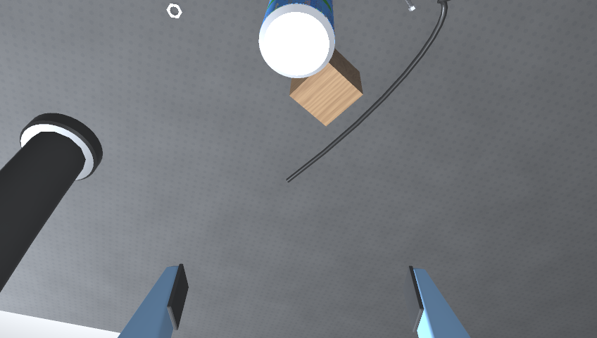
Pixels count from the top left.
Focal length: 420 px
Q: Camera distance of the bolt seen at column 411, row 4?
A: Approx. 39.0 cm.
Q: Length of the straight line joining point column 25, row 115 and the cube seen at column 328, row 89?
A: Approx. 36.4 cm.
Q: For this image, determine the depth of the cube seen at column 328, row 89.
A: Approx. 39.8 cm.
